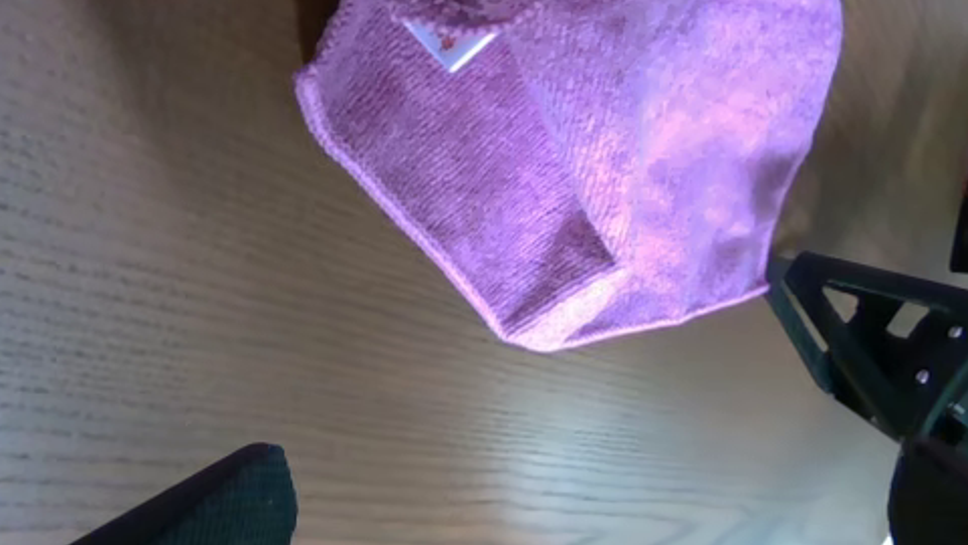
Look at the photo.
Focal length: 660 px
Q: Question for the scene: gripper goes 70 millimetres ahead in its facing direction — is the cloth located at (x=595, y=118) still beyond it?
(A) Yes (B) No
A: A
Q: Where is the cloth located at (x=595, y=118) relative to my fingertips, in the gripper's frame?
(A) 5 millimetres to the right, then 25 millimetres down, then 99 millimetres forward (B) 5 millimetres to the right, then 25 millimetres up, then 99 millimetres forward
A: B
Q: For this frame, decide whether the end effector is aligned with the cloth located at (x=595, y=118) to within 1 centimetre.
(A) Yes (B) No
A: B
